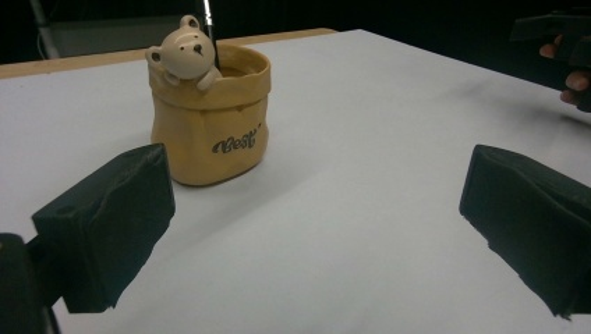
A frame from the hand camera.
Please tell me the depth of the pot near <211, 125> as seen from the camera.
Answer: roughly 0.185 m
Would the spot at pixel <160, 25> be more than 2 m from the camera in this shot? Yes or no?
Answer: no
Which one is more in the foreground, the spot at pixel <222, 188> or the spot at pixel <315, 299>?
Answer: the spot at pixel <315, 299>
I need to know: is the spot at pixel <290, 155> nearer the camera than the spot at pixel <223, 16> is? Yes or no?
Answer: yes
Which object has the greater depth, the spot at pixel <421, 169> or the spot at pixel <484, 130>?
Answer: the spot at pixel <484, 130>
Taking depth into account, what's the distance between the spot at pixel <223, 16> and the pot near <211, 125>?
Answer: roughly 2.156 m
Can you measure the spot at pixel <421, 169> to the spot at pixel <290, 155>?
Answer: roughly 0.115 m
